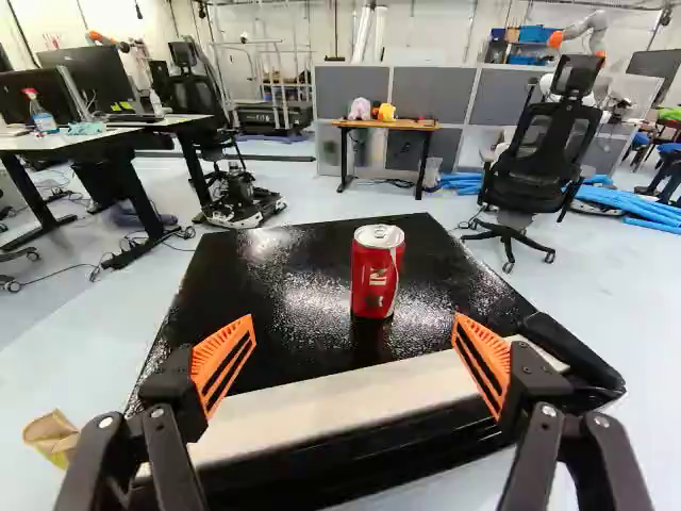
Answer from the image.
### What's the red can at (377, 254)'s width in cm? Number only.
5

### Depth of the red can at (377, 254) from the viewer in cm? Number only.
26

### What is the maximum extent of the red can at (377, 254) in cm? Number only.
11

